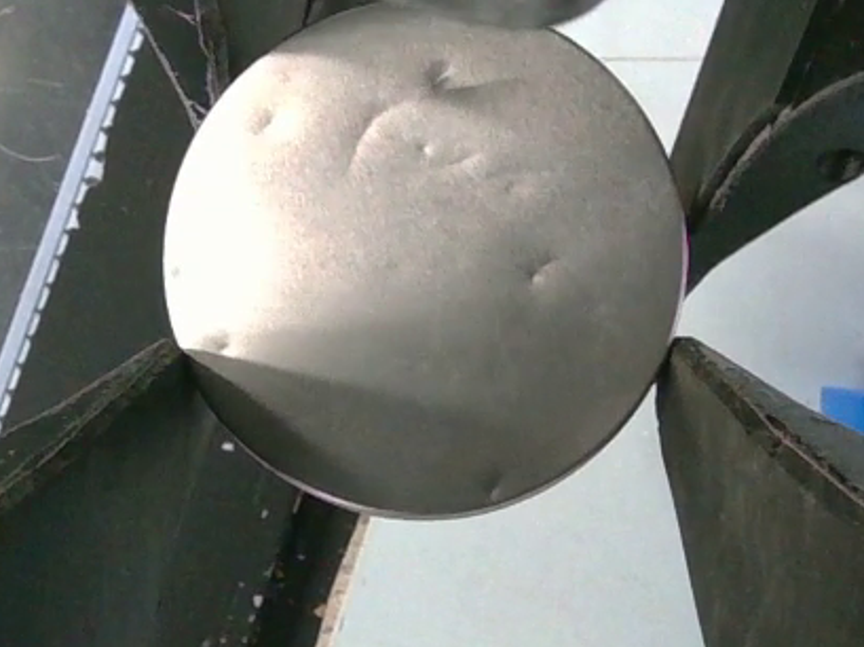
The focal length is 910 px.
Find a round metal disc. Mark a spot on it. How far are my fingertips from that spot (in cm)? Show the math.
Where the fingertips would meet: pixel (423, 356), depth ≈ 14.9 cm
Round metal disc: pixel (429, 239), depth ≈ 13.9 cm
Forward = object depth − fingertip depth = 13.9 − 14.9 = -1.0 cm
Right of the fingertips ≈ 0.1 cm
Down from the fingertips ≈ -1.9 cm
Distance = √(forward² + right² + down²) = √((-1.0)² + 0.1² + (-1.9)²) = 2.1 cm
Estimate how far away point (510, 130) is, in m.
0.14
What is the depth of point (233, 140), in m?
0.14
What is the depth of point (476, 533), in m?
0.36
